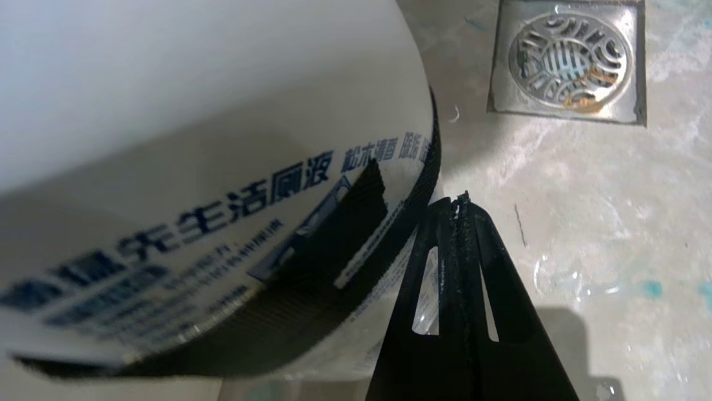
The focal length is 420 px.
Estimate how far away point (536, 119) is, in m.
0.29
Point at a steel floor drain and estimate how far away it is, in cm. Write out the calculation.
Pixel: (567, 61)
Opposite edges: (493, 62), (645, 62)
Size in the image = 645 - 493 = 152 px
Real size ≈ 11.1 cm
Distance = focal length · real size / size in the image = 420 · 11.1 / 152 = 30.7 cm
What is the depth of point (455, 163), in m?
0.29
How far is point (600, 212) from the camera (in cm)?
26.6
